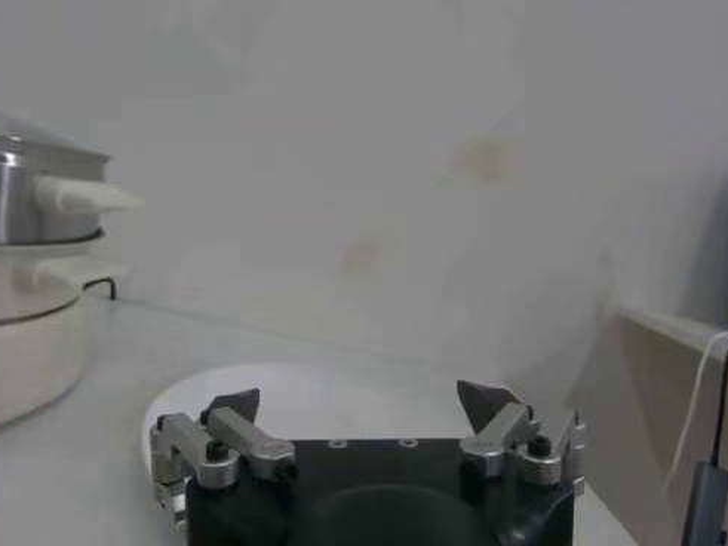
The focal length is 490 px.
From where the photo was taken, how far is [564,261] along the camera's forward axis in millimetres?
737

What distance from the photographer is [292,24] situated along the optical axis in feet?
2.252

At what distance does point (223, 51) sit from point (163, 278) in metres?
0.344

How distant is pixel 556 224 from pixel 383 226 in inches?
9.99

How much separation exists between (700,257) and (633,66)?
0.295 meters

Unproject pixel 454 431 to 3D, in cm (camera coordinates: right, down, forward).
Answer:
(9.8, 17.3, 53.6)

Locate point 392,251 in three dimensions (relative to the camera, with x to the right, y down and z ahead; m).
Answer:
(0.041, -0.031, 0.729)

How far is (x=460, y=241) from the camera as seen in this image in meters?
0.729

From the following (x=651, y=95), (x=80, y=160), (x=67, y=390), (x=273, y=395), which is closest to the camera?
(x=80, y=160)

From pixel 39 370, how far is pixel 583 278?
69.4 centimetres

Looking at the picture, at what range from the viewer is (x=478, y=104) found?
2.313ft

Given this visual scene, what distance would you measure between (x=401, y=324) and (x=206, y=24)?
0.517m

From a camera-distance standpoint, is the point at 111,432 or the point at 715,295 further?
the point at 715,295

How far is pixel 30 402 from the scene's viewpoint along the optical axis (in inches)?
14.81

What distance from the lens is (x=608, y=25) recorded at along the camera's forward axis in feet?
2.283

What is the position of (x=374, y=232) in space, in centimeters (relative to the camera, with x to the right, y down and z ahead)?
(1.4, -6.0, 72.5)

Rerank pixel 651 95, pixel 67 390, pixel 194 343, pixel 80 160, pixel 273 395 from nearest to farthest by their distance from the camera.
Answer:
pixel 80 160 → pixel 67 390 → pixel 273 395 → pixel 194 343 → pixel 651 95

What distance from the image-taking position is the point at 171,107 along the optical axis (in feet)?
2.347

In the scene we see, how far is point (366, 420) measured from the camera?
0.510 meters

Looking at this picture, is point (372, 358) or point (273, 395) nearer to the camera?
point (273, 395)

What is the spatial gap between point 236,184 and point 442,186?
11.89 inches

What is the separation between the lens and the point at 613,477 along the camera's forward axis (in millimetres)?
788

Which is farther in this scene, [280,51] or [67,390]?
[280,51]
